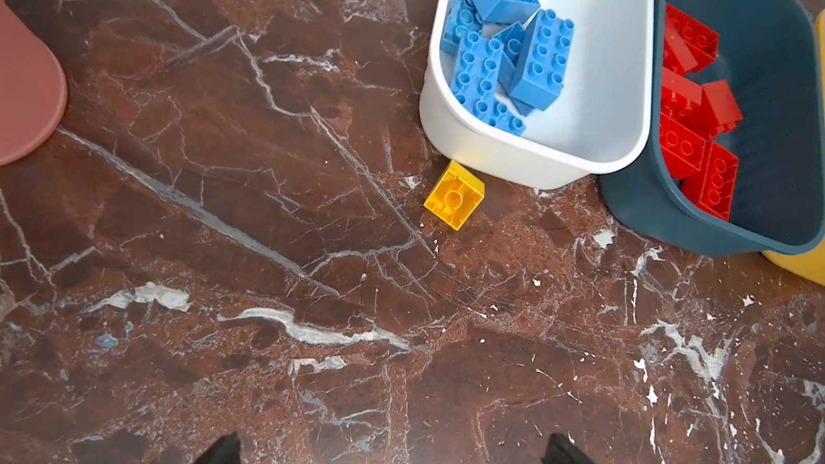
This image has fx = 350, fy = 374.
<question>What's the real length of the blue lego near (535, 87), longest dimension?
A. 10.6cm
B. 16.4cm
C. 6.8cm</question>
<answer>C</answer>
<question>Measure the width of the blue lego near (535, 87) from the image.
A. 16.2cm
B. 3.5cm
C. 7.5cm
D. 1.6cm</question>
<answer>B</answer>
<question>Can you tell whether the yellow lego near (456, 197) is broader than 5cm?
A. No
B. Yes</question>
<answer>A</answer>
